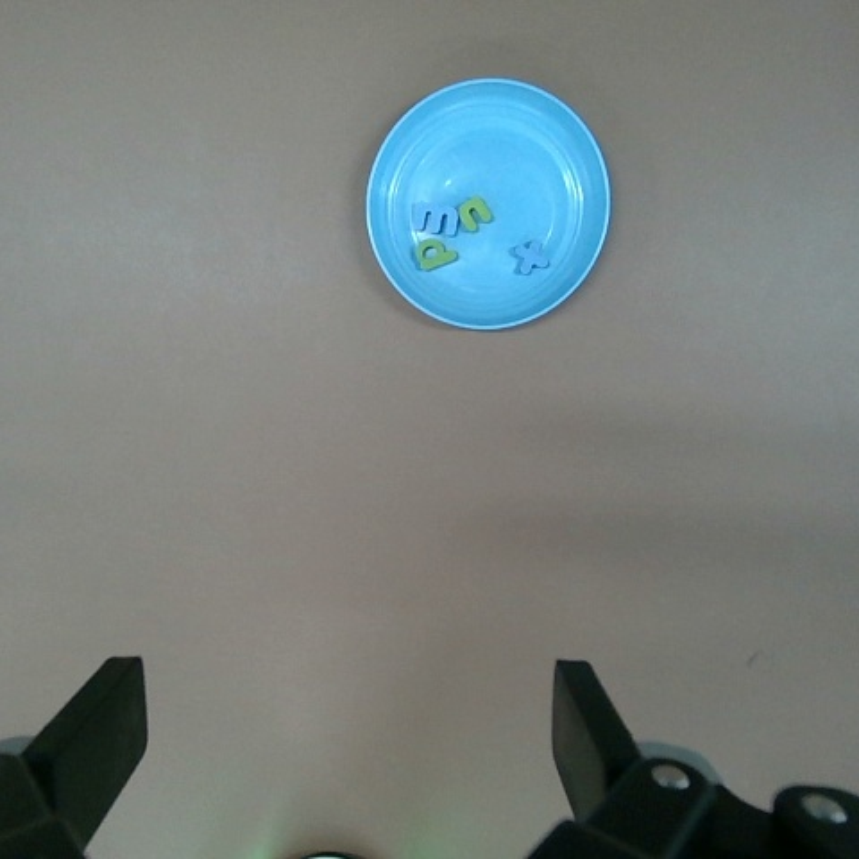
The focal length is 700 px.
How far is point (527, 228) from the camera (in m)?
0.590
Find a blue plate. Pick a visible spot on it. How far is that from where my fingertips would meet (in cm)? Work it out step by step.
Where the fingertips would meet: pixel (348, 699), depth ≈ 16.4 cm
Blue plate: pixel (496, 151), depth ≈ 57.9 cm
Forward = object depth - fingertip depth = 57.9 - 16.4 = 41.5 cm
Right of the fingertips ≈ 9.8 cm
Down from the fingertips ≈ -30.2 cm
Straight-line distance = √(forward² + right² + down²) = √(41.5² + 9.8² + (-30.2)²) = 52.3 cm
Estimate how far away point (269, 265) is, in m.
0.609
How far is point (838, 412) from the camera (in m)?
0.610
